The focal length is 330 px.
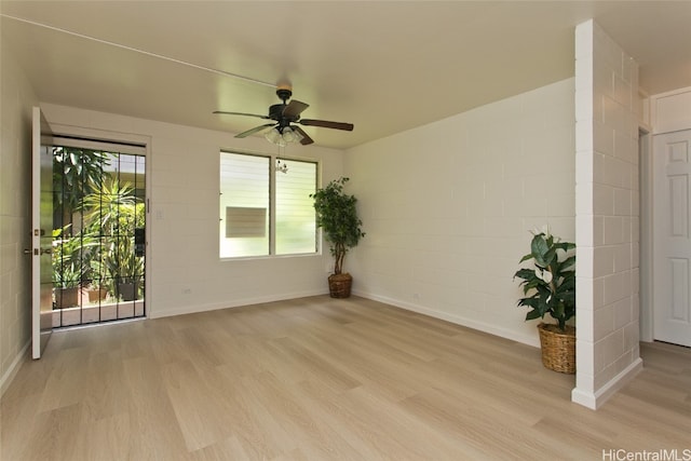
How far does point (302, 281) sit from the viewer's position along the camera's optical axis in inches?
214

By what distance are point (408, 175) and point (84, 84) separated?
3.69 m

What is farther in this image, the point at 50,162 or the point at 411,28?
the point at 50,162

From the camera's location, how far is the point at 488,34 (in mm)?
2281

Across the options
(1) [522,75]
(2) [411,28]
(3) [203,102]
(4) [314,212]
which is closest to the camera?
(2) [411,28]

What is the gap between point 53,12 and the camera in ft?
6.78

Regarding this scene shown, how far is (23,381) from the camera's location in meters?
2.45

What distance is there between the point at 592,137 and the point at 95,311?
5359 millimetres

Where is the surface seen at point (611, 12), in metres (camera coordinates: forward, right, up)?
(2.05, 1.65, 1.35)

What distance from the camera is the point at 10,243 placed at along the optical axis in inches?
99.7

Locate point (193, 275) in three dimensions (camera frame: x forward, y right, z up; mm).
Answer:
(4484, -2055, -614)

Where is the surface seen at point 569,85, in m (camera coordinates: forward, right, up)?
(2.97, 2.01, 1.30)

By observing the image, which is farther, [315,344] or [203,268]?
[203,268]

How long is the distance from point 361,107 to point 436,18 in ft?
5.32

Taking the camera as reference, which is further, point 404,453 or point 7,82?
point 7,82

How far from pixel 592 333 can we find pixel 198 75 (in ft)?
11.8

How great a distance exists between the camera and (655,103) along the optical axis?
3.27 m

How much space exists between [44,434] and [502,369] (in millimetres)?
3072

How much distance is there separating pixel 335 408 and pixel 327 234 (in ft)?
11.4

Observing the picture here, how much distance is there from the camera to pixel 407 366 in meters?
2.76

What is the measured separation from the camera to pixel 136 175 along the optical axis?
4.24 m

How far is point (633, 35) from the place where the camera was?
2.28 metres

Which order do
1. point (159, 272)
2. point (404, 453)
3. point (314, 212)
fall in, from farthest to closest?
point (314, 212) → point (159, 272) → point (404, 453)
